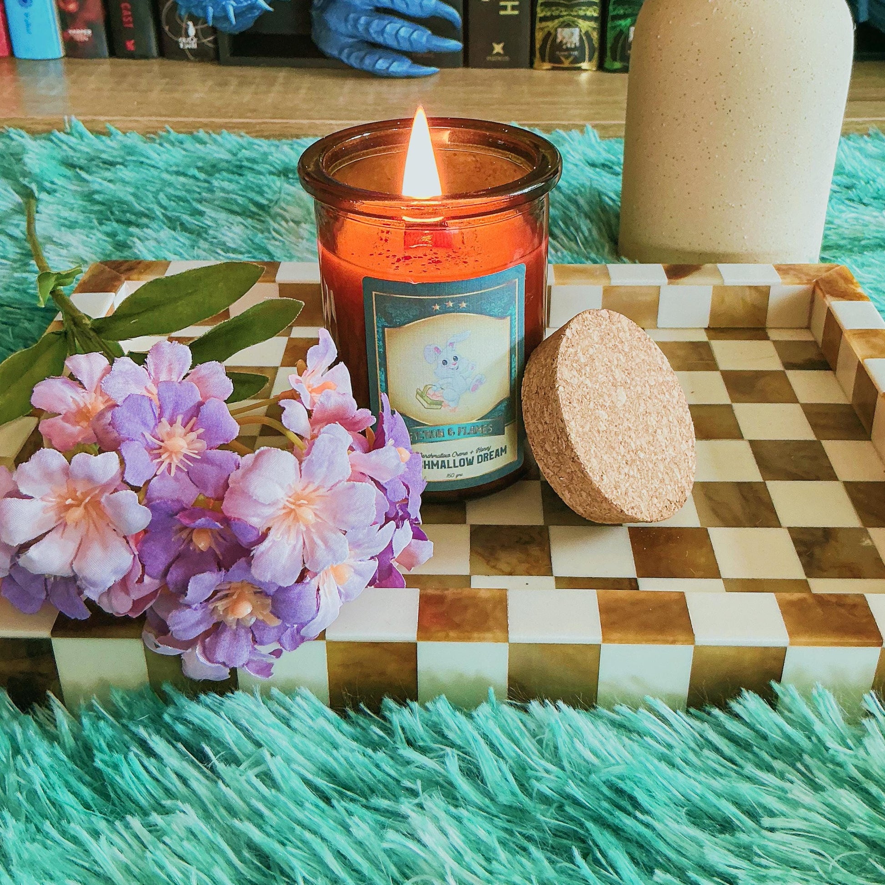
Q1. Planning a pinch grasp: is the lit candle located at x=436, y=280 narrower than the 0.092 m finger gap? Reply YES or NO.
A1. YES

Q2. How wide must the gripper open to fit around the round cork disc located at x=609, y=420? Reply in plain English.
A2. 0.061 m, roughly.

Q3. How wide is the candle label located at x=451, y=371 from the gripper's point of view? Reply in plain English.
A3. About 0.045 m.

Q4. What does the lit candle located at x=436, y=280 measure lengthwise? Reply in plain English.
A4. Roughly 0.110 m at its longest.

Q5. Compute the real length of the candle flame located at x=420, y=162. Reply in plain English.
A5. Around 0.027 m, longest side.

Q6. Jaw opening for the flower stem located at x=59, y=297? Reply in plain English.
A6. 0.004 m

